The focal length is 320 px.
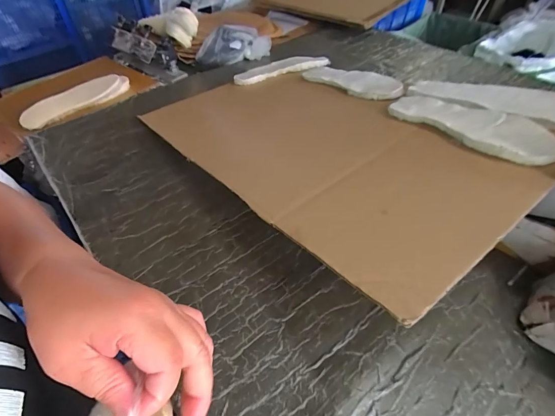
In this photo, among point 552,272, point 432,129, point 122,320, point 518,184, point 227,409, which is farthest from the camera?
point 432,129

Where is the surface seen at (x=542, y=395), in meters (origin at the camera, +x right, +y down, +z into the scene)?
(0.320, 0.228, 0.411)

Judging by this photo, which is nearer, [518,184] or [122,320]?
[122,320]

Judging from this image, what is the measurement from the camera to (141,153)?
0.724 m

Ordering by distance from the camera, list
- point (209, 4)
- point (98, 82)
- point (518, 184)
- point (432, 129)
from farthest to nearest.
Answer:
point (209, 4) > point (98, 82) > point (432, 129) > point (518, 184)

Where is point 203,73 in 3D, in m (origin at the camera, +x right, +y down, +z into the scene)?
(-0.245, -0.439, 1.020)

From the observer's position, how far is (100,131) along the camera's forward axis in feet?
2.571

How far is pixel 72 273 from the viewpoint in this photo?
20.2 cm

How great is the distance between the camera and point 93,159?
2.329ft

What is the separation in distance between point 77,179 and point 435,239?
26.83 inches

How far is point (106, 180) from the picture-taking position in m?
0.660

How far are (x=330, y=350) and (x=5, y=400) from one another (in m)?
0.363

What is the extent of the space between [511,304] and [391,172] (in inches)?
10.17

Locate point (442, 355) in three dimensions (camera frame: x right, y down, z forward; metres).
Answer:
(0.218, 0.197, 0.441)

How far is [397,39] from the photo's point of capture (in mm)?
1129

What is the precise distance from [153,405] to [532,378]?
47.1cm

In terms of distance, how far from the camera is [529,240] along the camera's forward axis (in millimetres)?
512

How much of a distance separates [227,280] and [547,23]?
1638mm

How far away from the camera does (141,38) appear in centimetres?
95.7

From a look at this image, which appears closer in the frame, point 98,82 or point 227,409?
point 227,409

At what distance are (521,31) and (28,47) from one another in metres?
2.788

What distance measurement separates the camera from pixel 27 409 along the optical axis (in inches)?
7.07

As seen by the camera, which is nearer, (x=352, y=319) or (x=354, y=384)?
(x=354, y=384)
